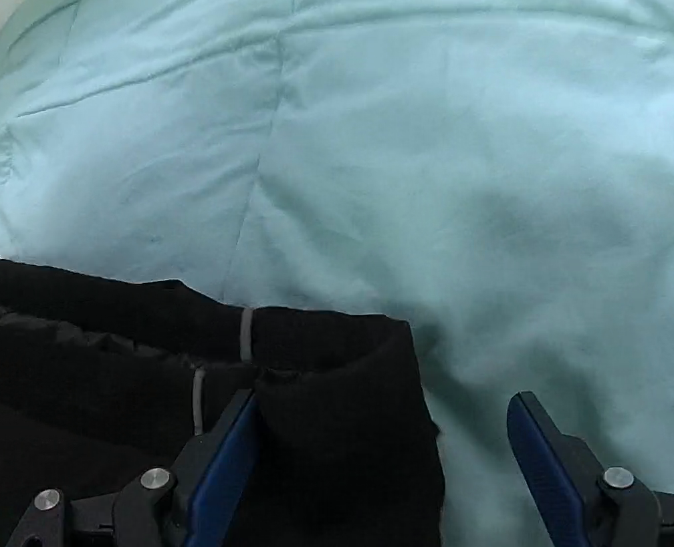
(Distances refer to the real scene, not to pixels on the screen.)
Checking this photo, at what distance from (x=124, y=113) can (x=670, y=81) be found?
1.121ft

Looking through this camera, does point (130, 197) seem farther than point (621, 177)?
Yes

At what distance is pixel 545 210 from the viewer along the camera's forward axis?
0.14 metres

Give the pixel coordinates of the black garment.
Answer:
(88, 412)

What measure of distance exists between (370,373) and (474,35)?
0.557ft

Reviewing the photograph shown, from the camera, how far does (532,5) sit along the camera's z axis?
0.16 m

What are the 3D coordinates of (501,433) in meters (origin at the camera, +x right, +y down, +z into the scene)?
(0.054, 0.053, 0.121)

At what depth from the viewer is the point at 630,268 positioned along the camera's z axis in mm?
116

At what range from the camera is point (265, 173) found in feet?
0.63

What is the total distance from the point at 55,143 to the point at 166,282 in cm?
24.8

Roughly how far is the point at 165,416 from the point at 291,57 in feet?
0.65

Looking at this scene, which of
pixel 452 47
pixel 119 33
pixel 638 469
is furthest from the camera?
pixel 119 33

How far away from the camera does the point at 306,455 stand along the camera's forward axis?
0.356 feet

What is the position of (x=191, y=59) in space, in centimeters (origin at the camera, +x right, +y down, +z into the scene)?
(-10.8, -15.2, 25.2)

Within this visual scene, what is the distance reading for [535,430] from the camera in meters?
0.08

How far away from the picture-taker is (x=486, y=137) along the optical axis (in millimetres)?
154

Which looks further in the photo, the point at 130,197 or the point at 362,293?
the point at 130,197

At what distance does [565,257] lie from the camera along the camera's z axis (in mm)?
128
